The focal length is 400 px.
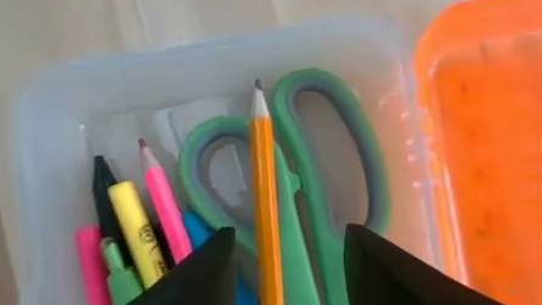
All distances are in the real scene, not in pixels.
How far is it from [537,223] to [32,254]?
0.197 meters

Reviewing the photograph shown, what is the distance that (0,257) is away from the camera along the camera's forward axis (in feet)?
0.506

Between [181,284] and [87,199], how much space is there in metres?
0.106

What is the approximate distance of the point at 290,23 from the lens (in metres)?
0.166

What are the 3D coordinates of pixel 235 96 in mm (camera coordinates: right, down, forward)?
(-14, -22, 159)

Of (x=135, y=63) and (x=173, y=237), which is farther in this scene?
(x=135, y=63)

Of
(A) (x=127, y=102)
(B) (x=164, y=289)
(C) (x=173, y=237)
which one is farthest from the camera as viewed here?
(A) (x=127, y=102)

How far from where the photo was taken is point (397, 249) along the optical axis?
3.46 inches

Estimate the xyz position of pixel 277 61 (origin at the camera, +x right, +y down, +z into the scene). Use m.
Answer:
(0.002, -0.035, 0.156)

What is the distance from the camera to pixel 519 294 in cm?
14.7

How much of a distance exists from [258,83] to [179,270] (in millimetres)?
95

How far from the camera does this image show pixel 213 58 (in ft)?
0.520

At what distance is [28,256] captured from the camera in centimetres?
15.4

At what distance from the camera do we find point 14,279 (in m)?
0.153

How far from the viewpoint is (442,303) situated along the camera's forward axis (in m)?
0.063

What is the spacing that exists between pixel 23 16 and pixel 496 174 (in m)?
0.203

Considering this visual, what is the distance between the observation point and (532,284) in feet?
0.482

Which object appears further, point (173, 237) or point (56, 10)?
point (56, 10)

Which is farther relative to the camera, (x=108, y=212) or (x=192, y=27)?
(x=192, y=27)

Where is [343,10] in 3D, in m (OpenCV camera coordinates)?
(0.029, -0.058, 0.167)

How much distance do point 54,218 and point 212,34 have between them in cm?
9.9

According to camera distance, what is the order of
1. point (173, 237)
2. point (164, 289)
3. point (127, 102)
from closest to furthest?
1. point (164, 289)
2. point (173, 237)
3. point (127, 102)

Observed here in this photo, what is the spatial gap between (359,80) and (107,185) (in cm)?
10.6
